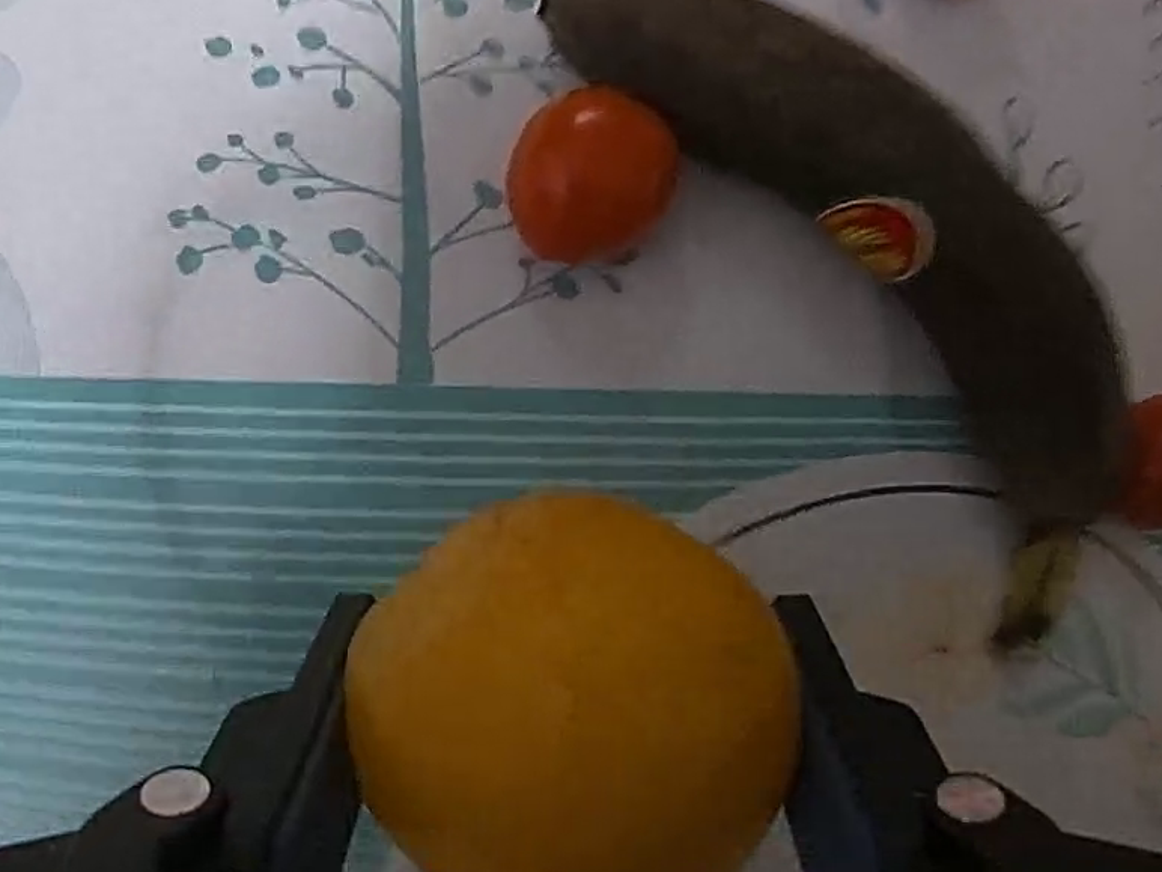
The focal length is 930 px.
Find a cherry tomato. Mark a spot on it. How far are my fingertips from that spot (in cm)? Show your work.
Where the fingertips would meet: pixel (557, 628), depth ≈ 13.1 cm
Cherry tomato: pixel (593, 164), depth ≈ 14.7 cm
Forward = object depth - fingertip depth = 14.7 - 13.1 = 1.6 cm
Right of the fingertips ≈ 0.6 cm
Down from the fingertips ≈ -7.1 cm
Distance = √(forward² + right² + down²) = √(1.6² + 0.6² + (-7.1)²) = 7.3 cm
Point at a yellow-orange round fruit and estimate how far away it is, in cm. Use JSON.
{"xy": [577, 695], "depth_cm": 7.7}
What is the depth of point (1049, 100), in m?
0.192
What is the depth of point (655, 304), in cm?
16.7
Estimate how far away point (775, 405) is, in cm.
16.7
